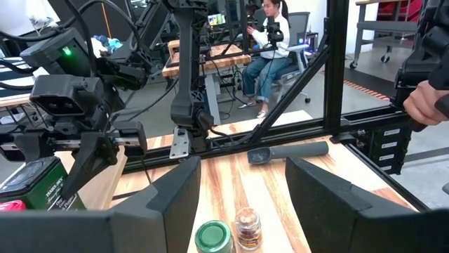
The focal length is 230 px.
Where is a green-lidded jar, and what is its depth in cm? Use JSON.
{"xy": [214, 239], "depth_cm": 27.0}
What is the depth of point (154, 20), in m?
0.444
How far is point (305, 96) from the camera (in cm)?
276.3
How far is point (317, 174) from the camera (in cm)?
8.3
